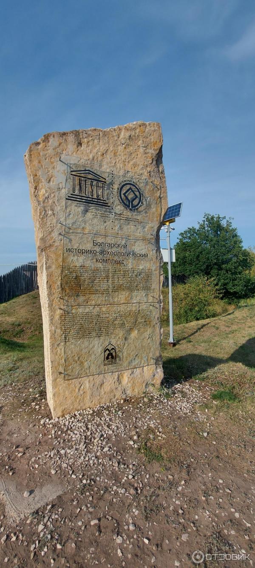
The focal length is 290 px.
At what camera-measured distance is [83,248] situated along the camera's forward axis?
4.67m

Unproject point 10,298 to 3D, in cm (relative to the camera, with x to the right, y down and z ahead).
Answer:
(-685, 85, 1716)

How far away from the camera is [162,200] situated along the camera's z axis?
18.1ft

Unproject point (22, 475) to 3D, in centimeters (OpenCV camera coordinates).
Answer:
(-122, 223, 341)

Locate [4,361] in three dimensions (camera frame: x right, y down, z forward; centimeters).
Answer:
(-323, 204, 772)

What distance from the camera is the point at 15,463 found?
3605mm

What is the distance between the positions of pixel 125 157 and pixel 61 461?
4721mm

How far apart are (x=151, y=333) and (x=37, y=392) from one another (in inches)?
95.9

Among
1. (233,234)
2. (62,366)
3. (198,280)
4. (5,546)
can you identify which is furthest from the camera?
(233,234)

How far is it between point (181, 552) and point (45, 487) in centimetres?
154

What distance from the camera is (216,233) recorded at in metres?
26.0

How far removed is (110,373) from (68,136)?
387 cm

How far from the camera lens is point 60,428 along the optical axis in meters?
4.20

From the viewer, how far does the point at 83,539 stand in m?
2.63

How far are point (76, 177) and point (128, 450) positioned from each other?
4027mm

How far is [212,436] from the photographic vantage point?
4.19 meters

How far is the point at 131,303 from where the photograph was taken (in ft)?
16.8

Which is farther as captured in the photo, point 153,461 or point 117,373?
point 117,373

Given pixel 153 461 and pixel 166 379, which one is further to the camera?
pixel 166 379

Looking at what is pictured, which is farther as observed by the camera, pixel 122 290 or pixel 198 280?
pixel 198 280

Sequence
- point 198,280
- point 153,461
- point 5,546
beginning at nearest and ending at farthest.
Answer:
point 5,546 < point 153,461 < point 198,280

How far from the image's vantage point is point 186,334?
500 inches

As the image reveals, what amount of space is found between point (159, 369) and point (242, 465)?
208cm
